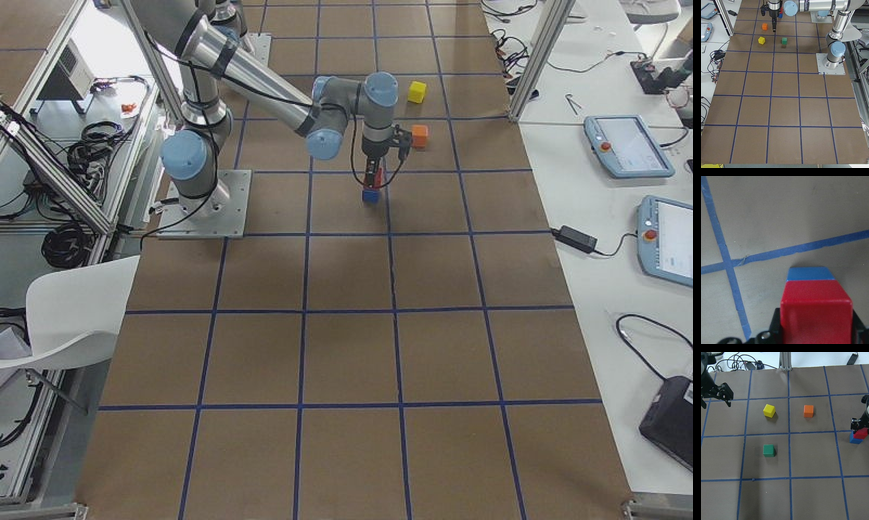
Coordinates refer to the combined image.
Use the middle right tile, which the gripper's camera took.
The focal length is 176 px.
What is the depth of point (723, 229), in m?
0.213
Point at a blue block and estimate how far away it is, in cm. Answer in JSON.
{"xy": [810, 273], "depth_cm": 19.1}
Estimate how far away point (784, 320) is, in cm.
12.4
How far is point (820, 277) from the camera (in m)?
0.177
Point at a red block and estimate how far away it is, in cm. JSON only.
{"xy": [816, 314], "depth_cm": 12.4}
